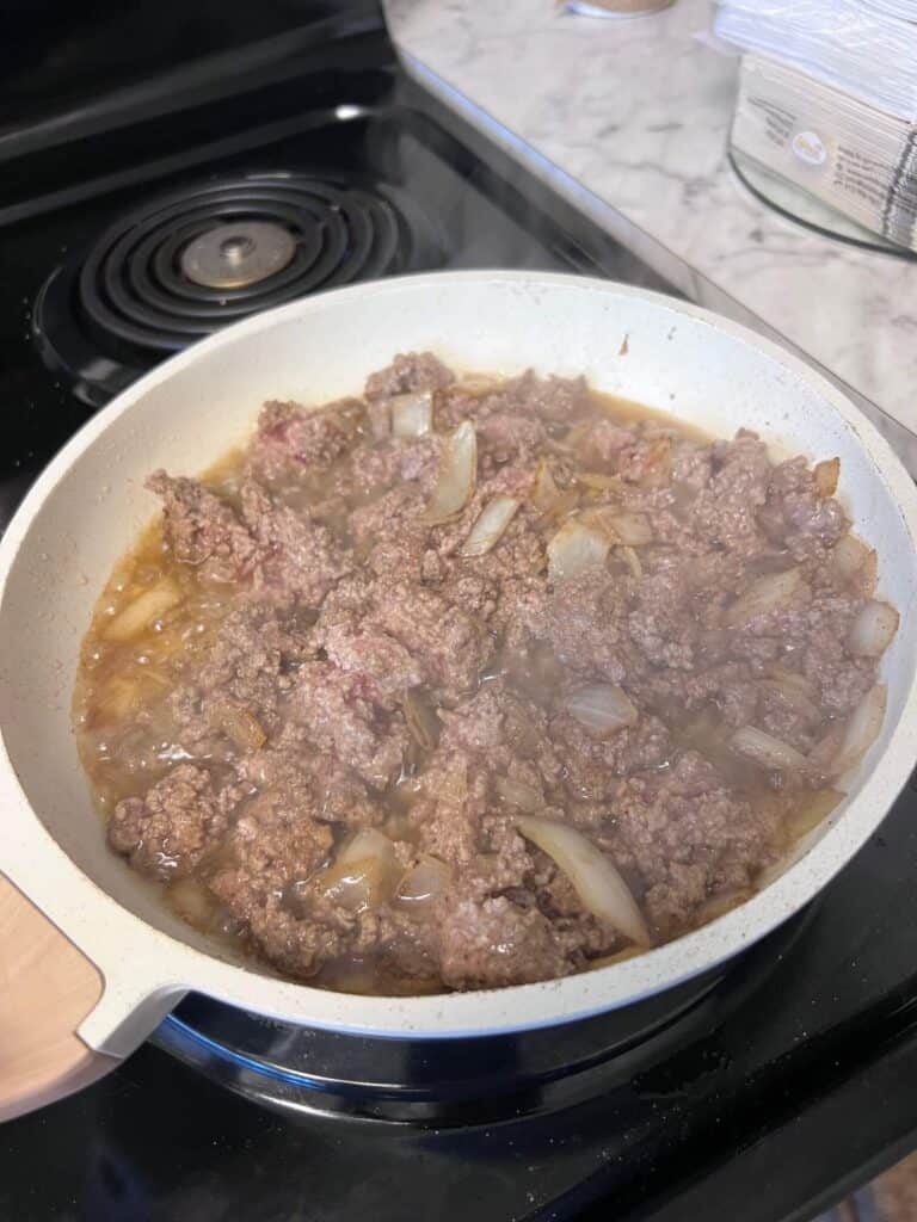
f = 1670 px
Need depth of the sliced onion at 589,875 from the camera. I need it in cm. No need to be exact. It's roughly 44cm from the lens.
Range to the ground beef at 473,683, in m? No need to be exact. Its depth is about 0.50m.
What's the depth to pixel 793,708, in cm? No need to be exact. 48cm or so.
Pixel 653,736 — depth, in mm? 478mm or so.
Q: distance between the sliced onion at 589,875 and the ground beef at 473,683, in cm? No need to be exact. Roughly 8cm.
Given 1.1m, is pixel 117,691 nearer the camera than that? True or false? True.
